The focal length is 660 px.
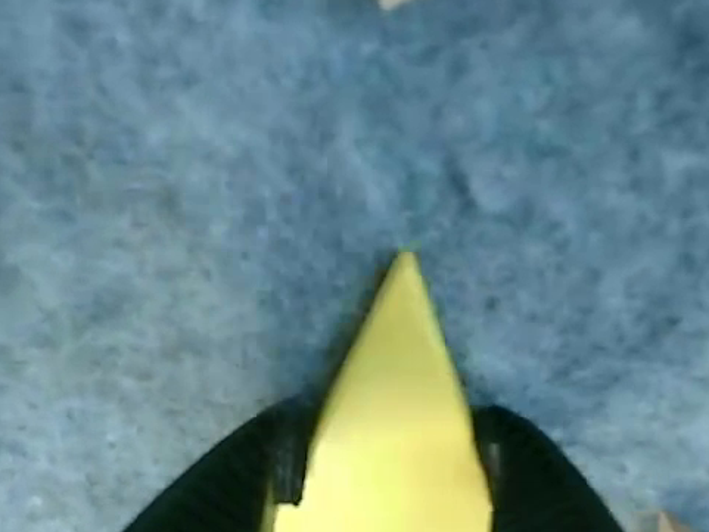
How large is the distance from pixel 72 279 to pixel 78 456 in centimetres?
3.3

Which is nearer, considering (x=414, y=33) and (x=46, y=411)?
(x=414, y=33)

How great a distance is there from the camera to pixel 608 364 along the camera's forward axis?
9.1 cm

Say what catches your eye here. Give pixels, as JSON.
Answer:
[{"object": "small yellow triangle", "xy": [382, 520]}]

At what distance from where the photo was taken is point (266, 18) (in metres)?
0.08

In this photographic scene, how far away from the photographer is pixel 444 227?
0.09m

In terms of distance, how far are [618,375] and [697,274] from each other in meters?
0.02

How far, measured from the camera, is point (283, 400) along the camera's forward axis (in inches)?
4.08

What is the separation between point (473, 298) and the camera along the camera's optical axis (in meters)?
0.09

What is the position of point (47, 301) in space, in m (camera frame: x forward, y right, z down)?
(0.103, -0.046, 0.005)

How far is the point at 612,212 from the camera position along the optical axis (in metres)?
0.08

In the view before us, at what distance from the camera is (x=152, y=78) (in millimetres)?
87

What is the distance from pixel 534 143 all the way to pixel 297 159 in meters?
0.03

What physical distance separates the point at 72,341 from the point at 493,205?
6.7 centimetres

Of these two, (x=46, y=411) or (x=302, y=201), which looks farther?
(x=46, y=411)

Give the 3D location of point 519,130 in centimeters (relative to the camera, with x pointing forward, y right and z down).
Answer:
(8.2, 2.0, -1.7)

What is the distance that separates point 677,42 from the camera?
75 millimetres
